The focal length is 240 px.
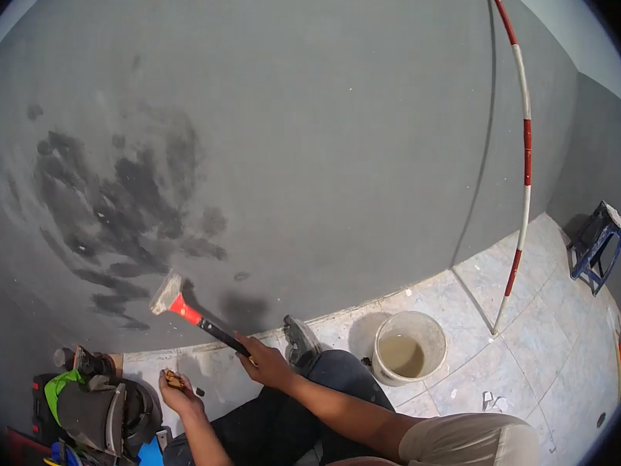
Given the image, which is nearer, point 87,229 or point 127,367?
point 87,229

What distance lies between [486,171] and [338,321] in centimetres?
72.8

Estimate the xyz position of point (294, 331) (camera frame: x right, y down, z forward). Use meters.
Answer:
(-0.046, 0.294, 0.672)

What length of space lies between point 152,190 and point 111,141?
0.416 ft

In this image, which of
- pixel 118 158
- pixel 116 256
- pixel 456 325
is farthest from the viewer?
pixel 456 325

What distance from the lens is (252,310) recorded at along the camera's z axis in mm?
678

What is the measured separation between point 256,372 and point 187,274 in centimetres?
28.4

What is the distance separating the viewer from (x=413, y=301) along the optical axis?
0.829 m

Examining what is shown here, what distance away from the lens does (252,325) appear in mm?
730

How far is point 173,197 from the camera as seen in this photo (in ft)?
1.266

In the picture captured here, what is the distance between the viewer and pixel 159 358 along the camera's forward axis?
0.682 meters

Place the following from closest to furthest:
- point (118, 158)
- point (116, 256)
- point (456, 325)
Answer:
point (118, 158) < point (116, 256) < point (456, 325)

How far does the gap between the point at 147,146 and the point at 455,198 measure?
0.800 meters

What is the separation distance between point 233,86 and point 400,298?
85.5cm

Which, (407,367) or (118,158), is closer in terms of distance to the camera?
(118,158)

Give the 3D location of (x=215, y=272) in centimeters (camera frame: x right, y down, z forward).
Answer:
(-23.0, 9.8, 54.3)

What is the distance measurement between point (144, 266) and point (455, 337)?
0.997m

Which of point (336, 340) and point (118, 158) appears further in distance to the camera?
point (336, 340)

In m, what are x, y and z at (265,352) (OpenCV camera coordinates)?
(-0.093, 0.254, 0.455)

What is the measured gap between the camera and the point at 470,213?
725 millimetres

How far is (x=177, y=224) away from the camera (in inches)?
16.60

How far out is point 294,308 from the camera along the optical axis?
0.725 metres

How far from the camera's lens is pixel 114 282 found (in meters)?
0.471
